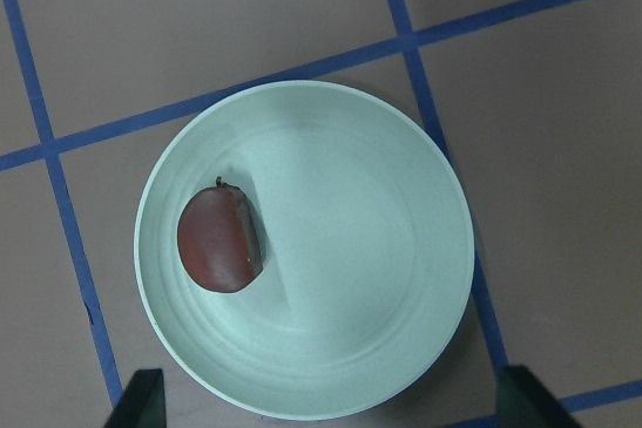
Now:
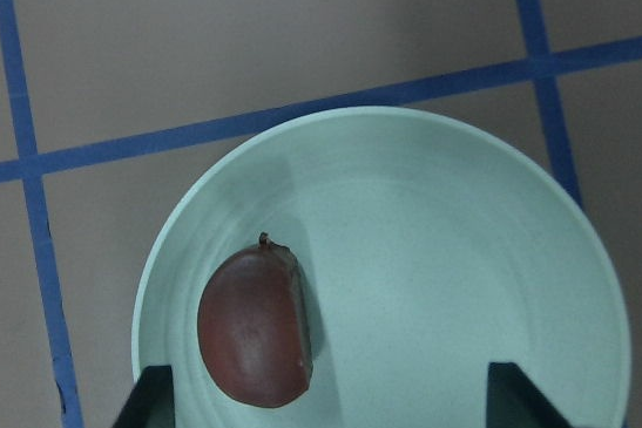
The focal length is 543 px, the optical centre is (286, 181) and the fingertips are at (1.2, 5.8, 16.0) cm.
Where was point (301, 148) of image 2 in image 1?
[240, 115]
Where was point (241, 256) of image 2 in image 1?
[202, 192]
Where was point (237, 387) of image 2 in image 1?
[207, 280]
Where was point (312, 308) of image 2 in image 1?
[259, 228]
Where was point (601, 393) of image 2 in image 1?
[459, 265]
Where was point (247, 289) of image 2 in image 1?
[208, 214]
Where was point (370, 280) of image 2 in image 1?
[299, 206]
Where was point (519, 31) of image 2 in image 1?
[390, 16]
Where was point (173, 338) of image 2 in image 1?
[164, 260]
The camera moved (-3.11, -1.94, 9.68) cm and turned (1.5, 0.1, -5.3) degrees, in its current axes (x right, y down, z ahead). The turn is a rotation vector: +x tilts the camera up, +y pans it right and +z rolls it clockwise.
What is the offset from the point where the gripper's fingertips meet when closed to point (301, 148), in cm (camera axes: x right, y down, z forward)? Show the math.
Match in image 1: (240, 115)
Lens distortion: small
Corrected for the turn = (240, 115) rotated by (-1.5, -0.1, 5.3) degrees = (245, 125)
Shift in x = 245 − 301 = -56 px
Pixels from centre = 245 − 286 = -41 px
Depth = (focal length × move right − pixels from centre × move ahead) / shift = (543 × (-3.11) − (-41) × 9.68) / (-56) = (-1688.73 − (-396.88)) / (-56) = -1291.85 / (-56) = 23.1 cm
Right of the camera = (x − centre x) × depth / focal length = (301 − 286) × 23.1 / 543 = 0.6 cm
Down from the camera = (y − centre y) × depth / focal length = (148 − 181) × 23.1 / 543 = -1.4 cm
From the fingertips = (right, down, depth) − fingertips = (0.6, -1.4, 23.1) − (1.2, 5.8, 16.0) = (-0.6, -7.2, 7.1) cm
Would closing now pinch that exact spot? no
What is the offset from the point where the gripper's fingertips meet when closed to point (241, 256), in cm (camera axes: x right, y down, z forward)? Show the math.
Match in image 1: (202, 192)
Lens distortion: small
Corrected for the turn = (202, 192) rotated by (-1.5, -0.1, 5.3) degrees = (200, 198)
Shift in y = 198 − 256 = -58 px
Pixels from centre = 198 − 181 = 17 px
Depth = (focal length × move down − pixels from centre × move ahead) / shift = (543 × (-1.94) − 17 × 9.68) / (-58) = (-1053.42 − 164.56) / (-58) = -1217.98 / (-58) = 21.0 cm
Right of the camera = (x − centre x) × depth / focal length = (241 − 286) × 21.0 / 543 = -1.7 cm
Down from the camera = (y − centre y) × depth / focal length = (256 − 181) × 21.0 / 543 = 2.9 cm
From the fingertips = (right, down, depth) − fingertips = (-1.7, 2.9, 21.0) − (1.2, 5.8, 16.0) = (-2.9, -2.9, 5.0) cm
Would closing now pinch that exact spot? no
